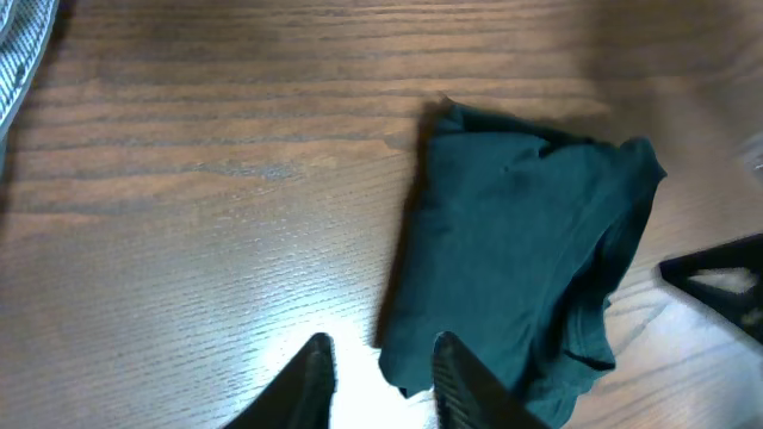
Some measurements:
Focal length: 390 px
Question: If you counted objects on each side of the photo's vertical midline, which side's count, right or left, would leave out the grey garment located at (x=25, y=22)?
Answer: right

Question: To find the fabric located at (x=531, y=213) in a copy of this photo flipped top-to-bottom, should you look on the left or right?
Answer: right

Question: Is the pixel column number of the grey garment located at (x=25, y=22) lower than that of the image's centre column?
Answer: yes

